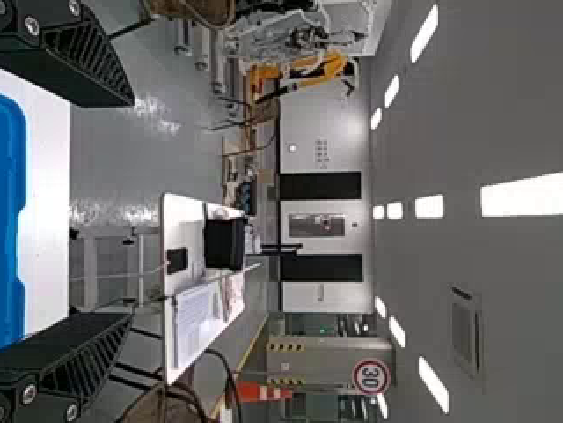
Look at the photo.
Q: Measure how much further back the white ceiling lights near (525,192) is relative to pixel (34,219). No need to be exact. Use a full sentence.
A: The camera's distance to the white ceiling lights near (525,192) is greater than its distance to pixel (34,219) by 2.3 m.
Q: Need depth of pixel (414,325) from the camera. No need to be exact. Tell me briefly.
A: Pixel (414,325) sits 5.9 m from the camera.
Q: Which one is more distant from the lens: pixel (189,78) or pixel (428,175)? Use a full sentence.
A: Out of pixel (189,78) and pixel (428,175), the one further from the camera is pixel (428,175).
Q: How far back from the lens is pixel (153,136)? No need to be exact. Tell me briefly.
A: Pixel (153,136) sits 2.8 m from the camera.
